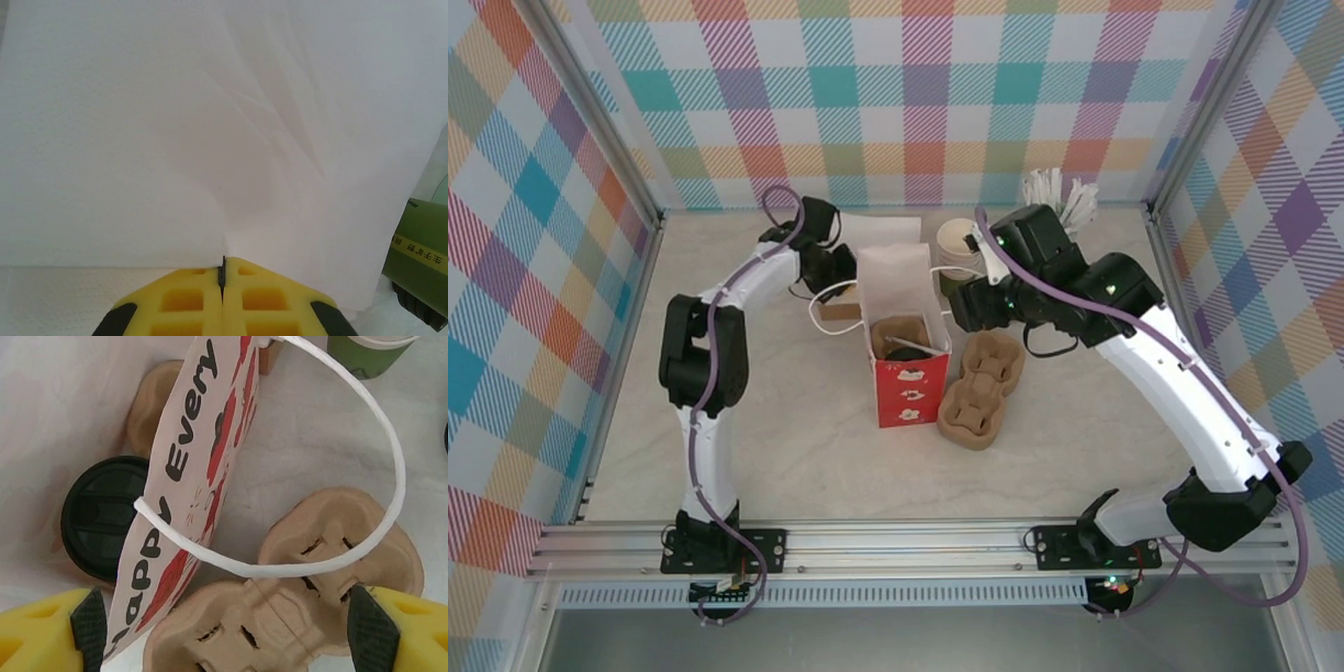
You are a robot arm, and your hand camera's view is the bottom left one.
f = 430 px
how far sideways is the takeout coffee seen at (101,517) from the tool tip
(in centimeters)
left 8.4

how far in front of the tool tip is the pulp cup carrier seen at (296,605), along the approach
(in centimeters) Just the number.
15.7

What's the z-distance of the takeout coffee seen at (101,517) from the camera, in centimeters? Just the number.
30.0

How far must I translate sideways so my jaws align with the pulp cup carrier seen at (296,605), in centimeters?
right 5.2

